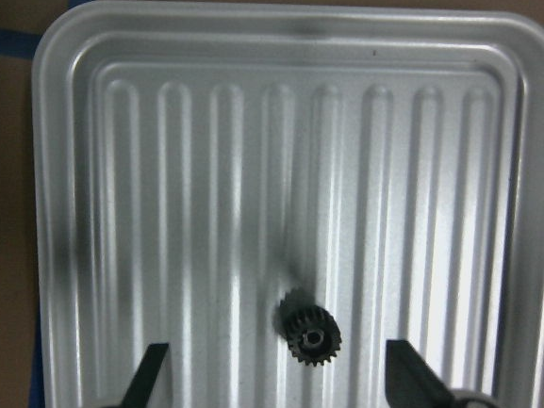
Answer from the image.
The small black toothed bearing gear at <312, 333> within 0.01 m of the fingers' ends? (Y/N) N
